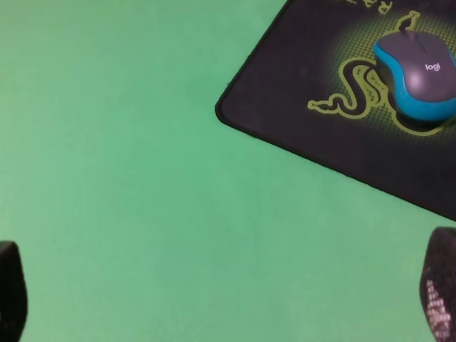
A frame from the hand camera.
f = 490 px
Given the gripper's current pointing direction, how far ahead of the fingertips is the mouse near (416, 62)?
That'd be 28.8 centimetres.

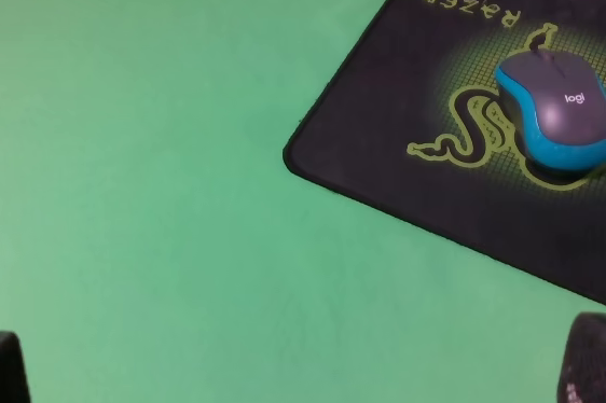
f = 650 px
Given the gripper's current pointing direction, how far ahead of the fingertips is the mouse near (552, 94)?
That'd be 28.7 centimetres.

